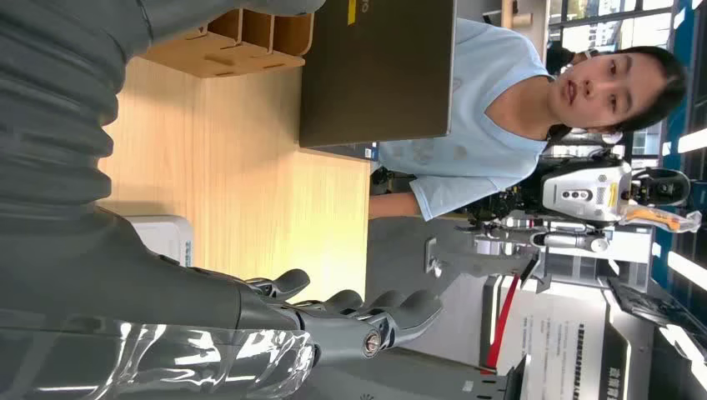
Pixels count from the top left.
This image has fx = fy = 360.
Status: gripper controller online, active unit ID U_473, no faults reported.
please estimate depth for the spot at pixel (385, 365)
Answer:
About 145.4 centimeters.
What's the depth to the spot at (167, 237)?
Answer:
About 31.8 centimeters.
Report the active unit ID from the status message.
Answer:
U_473
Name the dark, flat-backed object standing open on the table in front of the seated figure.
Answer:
A laptop
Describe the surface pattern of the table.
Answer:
Light wood grain
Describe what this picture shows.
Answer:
A sideways view of a person in a light blue T-shirt sitting behind a laptop at a wooden table, with a dark robotic arm and hand in the foreground and robotic equipment in the background.
